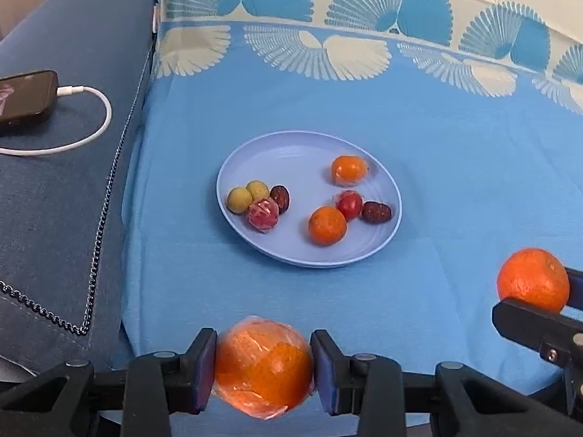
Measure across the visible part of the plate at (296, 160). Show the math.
Actual size: about 19.8 cm
Edge pixels: (217, 199), (400, 199)
Size in pixels = 400 - 217 = 183 px
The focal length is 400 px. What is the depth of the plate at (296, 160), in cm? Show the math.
Depth = focal length * actual size / size in pixels = 400 * 19.8 / 183 = 43.3 cm
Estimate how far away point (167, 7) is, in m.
0.597
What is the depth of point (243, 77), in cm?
59.6
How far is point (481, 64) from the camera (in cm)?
69.9
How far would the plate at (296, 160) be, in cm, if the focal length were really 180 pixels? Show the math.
Depth = focal length * actual size / size in pixels = 180 * 19.8 / 183 = 19.5 cm
